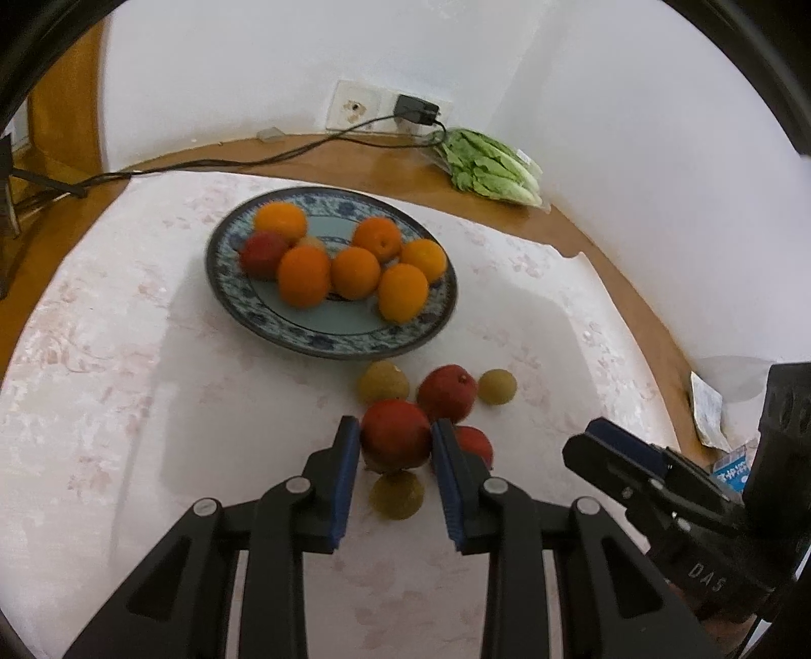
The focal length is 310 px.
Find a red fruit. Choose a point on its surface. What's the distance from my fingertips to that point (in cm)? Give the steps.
Where the fingertips would meet: pixel (392, 427), depth ≈ 13.1 cm
Red fruit: pixel (446, 394), depth ≈ 15.2 cm
Ahead = object depth - fingertip depth = 15.2 - 13.1 = 2.1 cm
Right of the fingertips ≈ 2.7 cm
Down from the fingertips ≈ -1.1 cm
Straight-line distance = sqrt(ahead^2 + right^2 + down^2) = sqrt(2.1^2 + 2.7^2 + (-1.1)^2) = 3.6 cm
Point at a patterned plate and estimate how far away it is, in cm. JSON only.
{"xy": [333, 330], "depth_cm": 17.9}
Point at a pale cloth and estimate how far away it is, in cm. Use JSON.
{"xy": [139, 403], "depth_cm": 11.8}
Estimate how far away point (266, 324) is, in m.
0.160
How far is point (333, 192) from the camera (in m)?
0.248
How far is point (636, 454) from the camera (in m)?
0.126
